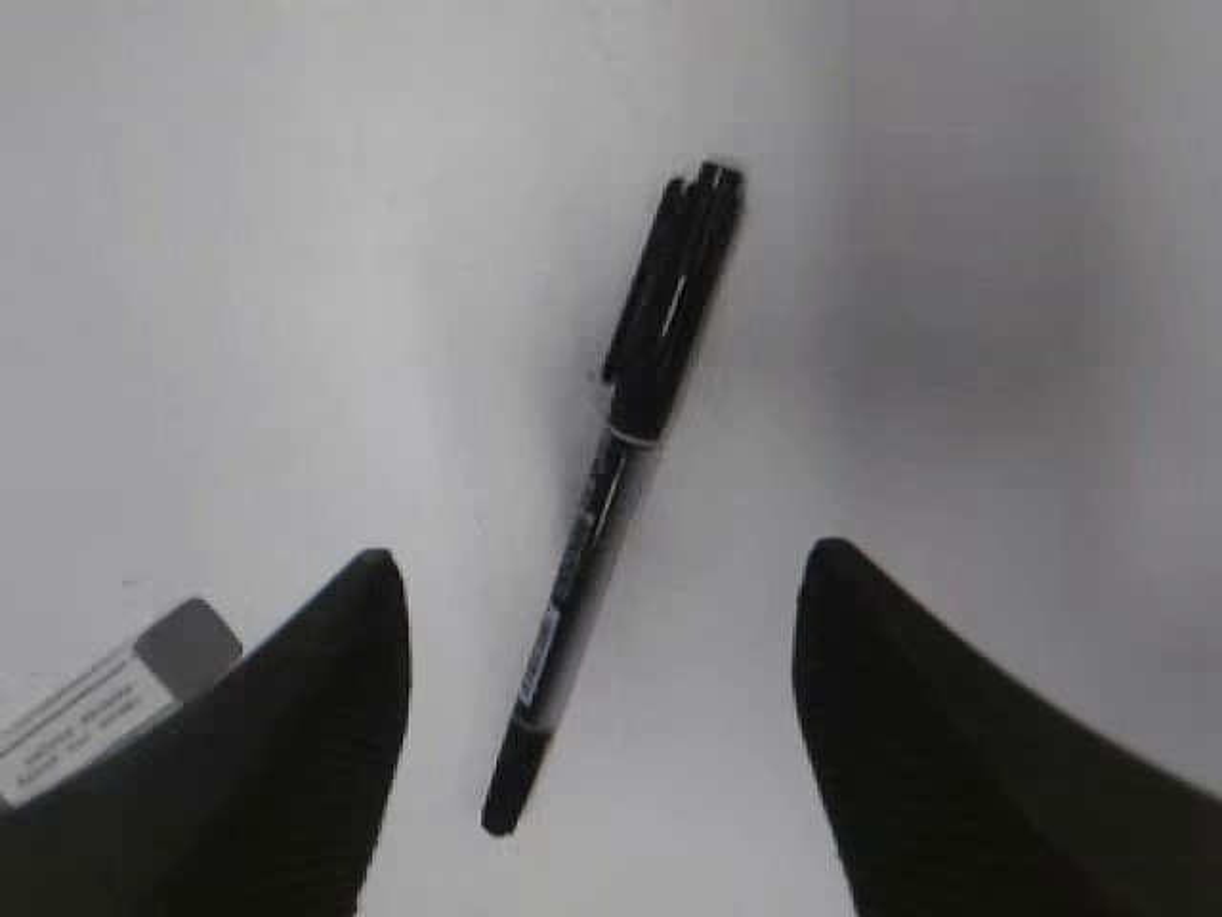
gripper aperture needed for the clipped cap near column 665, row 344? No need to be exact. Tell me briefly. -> About 13 mm.
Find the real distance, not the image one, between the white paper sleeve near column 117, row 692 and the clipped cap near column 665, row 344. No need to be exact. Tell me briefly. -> approx 124 mm
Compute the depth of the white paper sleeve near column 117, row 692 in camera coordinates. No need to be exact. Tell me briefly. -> About 181 mm from the camera.
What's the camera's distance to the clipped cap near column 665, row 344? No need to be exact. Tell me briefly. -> Looks like 164 mm.
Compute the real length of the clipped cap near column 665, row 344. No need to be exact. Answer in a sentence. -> I'd say 49 mm.
